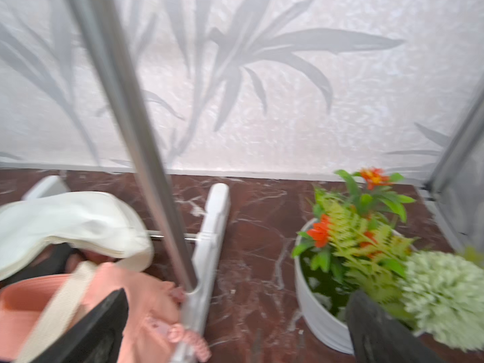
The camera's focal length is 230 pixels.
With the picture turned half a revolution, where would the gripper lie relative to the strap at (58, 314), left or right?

Left.

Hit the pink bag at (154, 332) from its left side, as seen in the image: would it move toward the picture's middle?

Yes.

